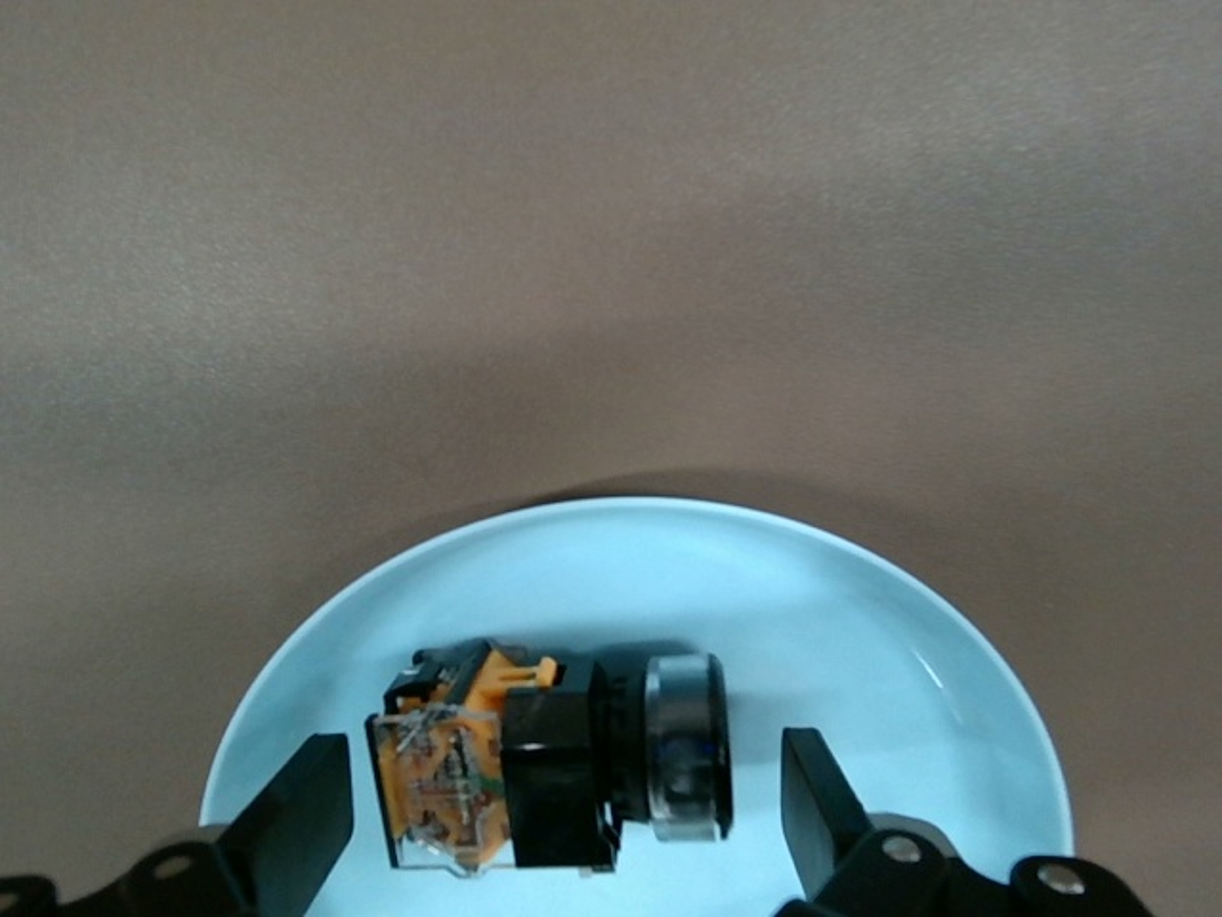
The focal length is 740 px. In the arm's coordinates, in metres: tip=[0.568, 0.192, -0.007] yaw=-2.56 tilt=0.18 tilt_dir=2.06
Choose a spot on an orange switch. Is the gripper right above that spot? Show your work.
Orange switch: at (556, 772)
Where the gripper would land: (570, 746)
Error right in the image ≈ 0.000 m
Error up in the image ≈ 0.014 m (measured parallel to the ground, though from here the point appears below the landing spot)
Image right, in the arm's axes = (cos(yaw), sin(yaw)) = (cos(-2.56), sin(-2.56)) = (-0.836, -0.549)
Image up, in the arm's axes = (-sin(yaw), cos(yaw)) = (0.549, -0.836)
Move = error right × image right + error up × image up = 0.000 × (-0.836, -0.549) + 0.014 × (0.549, -0.836) = (0.008, -0.012) m
New position = tip + move = (0.568, 0.192) + (0.008, -0.012) = (0.576, 0.180) m
Length of the move = √(0.008² + (-0.012)²) = 0.014 m
Lined up (within 0.02 m)? 0.014 < 0.02, so yes
